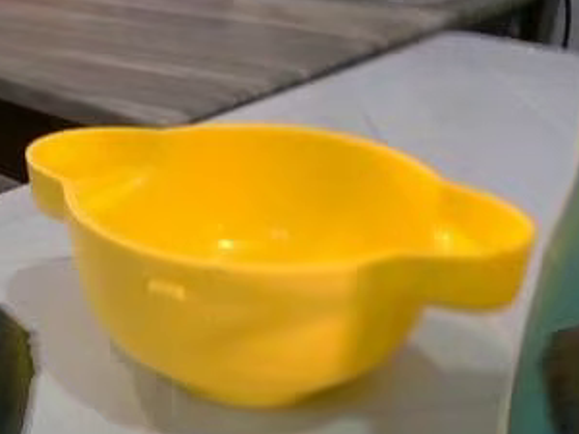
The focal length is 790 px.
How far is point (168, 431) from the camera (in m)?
0.206
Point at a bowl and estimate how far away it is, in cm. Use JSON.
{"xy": [201, 272], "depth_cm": 17.3}
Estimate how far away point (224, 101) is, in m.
0.464
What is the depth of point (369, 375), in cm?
23.3
